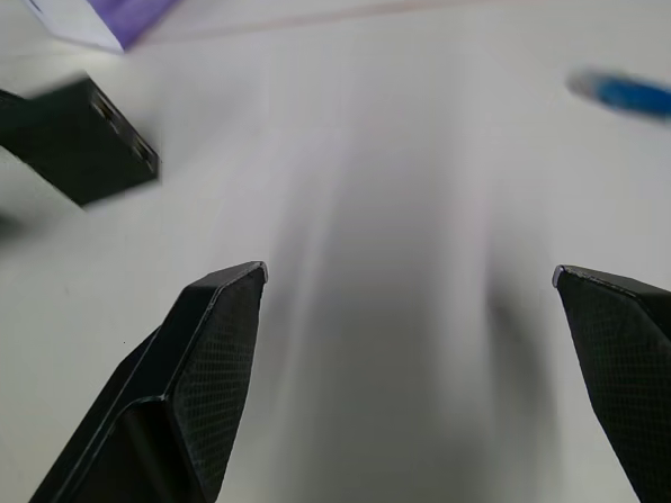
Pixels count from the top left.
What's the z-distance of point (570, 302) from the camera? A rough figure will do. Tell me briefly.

From the viewpoint of this photo, point (570, 302) is 10 cm away.

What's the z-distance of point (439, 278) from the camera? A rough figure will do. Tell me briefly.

From the viewpoint of this photo, point (439, 278) is 15 cm away.

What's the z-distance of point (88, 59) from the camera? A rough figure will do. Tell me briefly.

From the viewpoint of this photo, point (88, 59) is 28 cm away.

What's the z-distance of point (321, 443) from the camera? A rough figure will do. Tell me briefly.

From the viewpoint of this photo, point (321, 443) is 13 cm away.

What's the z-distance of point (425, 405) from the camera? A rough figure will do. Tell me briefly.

From the viewpoint of this photo, point (425, 405) is 13 cm away.

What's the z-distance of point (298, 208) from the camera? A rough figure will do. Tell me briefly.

From the viewpoint of this photo, point (298, 208) is 18 cm away.

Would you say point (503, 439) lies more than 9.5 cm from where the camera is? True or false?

True.

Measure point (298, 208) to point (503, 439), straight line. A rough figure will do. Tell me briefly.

In the real scene, point (298, 208) and point (503, 439) are separated by 11 cm, point to point.

